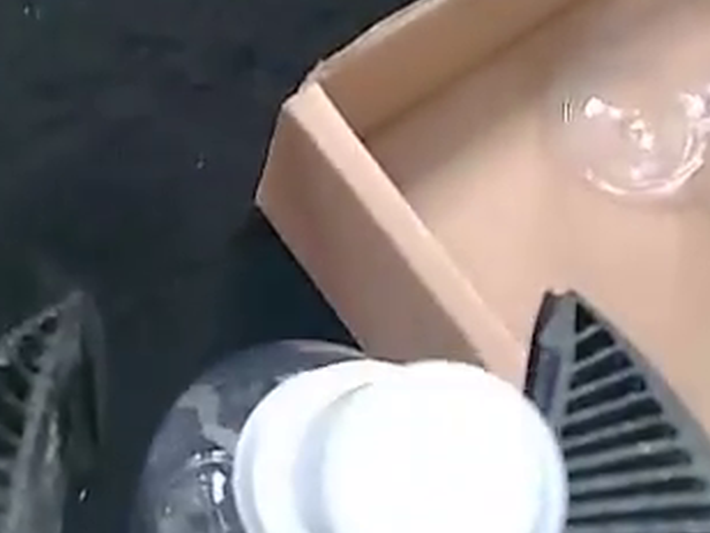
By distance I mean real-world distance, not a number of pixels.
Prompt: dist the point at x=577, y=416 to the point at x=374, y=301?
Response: 9.1 cm

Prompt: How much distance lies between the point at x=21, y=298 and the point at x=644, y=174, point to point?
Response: 14.3 cm

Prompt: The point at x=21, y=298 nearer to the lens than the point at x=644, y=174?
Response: yep

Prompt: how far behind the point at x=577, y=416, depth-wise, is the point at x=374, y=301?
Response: 8.8 cm

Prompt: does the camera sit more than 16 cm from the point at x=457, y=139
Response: yep

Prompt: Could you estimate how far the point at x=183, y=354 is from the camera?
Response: 21.8 cm

